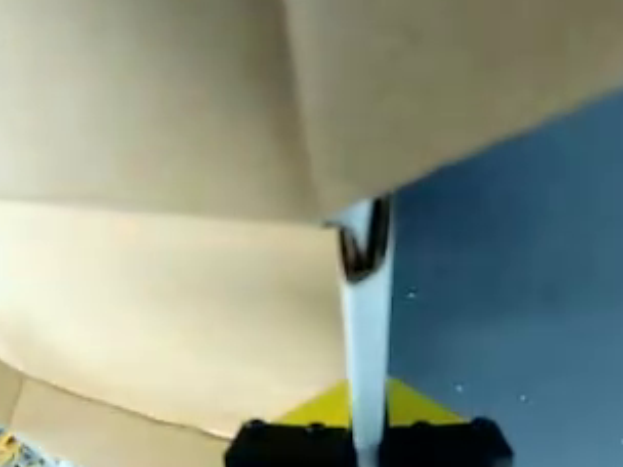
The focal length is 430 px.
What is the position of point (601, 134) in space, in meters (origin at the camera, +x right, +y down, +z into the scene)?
(0.102, -0.035, 0.125)

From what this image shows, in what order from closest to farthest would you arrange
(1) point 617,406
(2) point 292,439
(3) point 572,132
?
(2) point 292,439 < (3) point 572,132 < (1) point 617,406

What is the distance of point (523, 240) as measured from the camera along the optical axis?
0.479 ft

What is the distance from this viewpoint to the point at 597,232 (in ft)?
0.446

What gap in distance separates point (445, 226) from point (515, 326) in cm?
5.2

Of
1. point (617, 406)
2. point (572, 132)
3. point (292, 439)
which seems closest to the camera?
point (292, 439)

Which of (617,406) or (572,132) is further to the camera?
(617,406)

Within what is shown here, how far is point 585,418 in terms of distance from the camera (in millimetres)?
162

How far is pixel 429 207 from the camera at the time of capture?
6.04 inches

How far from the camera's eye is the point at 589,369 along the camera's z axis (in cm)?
15.3

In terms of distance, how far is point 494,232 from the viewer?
0.149 meters

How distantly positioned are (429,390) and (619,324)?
0.293 feet

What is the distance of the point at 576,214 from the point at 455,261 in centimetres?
5.0

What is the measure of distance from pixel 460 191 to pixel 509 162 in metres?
0.021

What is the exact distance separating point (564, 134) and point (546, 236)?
0.039 m

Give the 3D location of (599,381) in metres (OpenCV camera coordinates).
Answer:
(0.127, 0.069, 0.154)

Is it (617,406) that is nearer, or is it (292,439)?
(292,439)

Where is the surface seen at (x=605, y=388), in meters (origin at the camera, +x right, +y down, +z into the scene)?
(0.131, 0.073, 0.154)

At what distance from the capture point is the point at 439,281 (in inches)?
6.36

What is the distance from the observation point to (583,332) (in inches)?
5.89

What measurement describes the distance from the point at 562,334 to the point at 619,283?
0.106 ft

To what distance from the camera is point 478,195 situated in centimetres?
14.6
